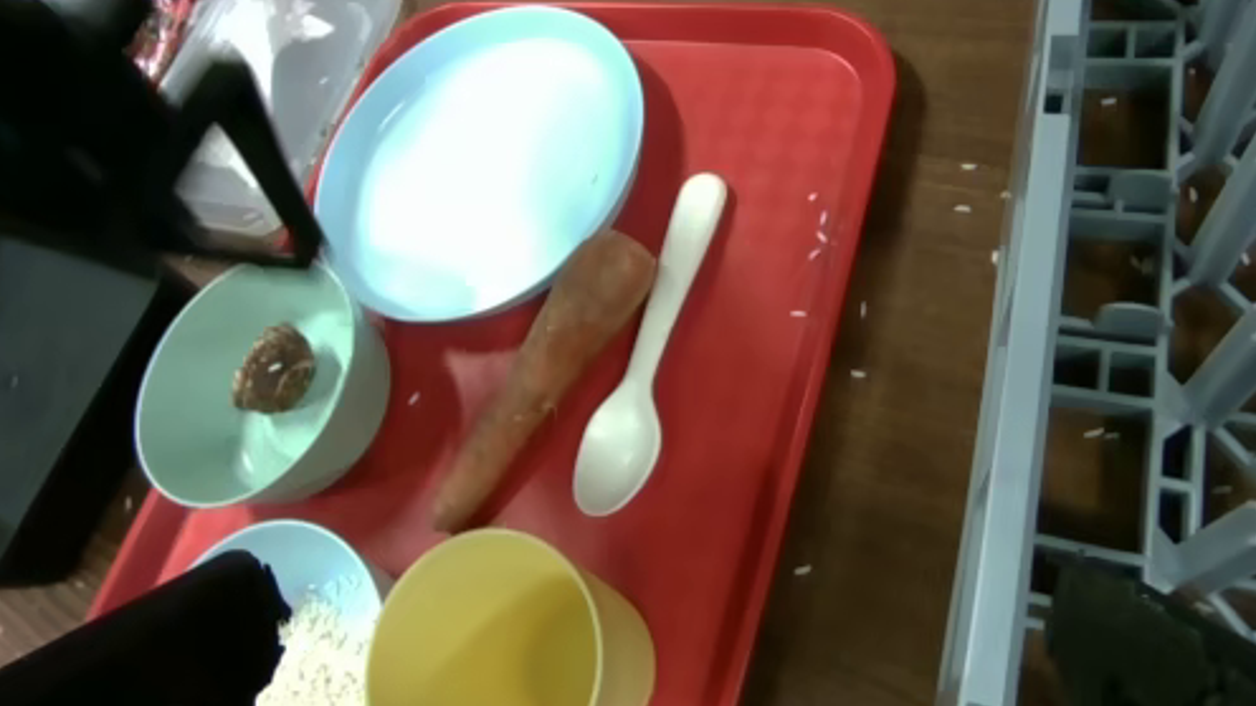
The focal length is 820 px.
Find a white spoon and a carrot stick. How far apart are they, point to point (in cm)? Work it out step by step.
White spoon: at (621, 446), depth ≈ 33.0 cm
Carrot stick: at (603, 279), depth ≈ 33.9 cm
Difference across the image ≈ 6.8 cm
Depth difference = 33.9 − 33.0 = 0.9 cm
Straight-line distance = √(difference across the image² + depth difference²) = √(6.8² + 0.9²) = 6.9 cm
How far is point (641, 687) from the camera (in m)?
0.278
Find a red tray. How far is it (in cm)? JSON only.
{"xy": [766, 79], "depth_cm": 39.5}
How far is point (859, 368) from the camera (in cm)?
32.5
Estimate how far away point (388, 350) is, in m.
0.398
